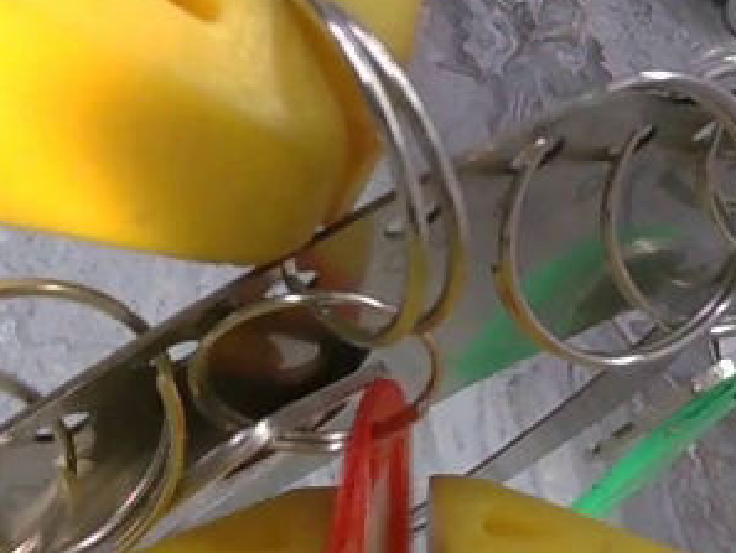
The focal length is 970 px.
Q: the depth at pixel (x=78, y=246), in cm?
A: 26.1 centimetres
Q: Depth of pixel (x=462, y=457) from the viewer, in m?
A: 0.251 metres
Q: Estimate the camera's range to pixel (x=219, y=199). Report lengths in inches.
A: 2.1 inches
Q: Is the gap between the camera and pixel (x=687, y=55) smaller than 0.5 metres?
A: Yes
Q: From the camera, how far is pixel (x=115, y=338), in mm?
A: 248 millimetres
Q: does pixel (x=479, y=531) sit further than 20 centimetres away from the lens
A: No
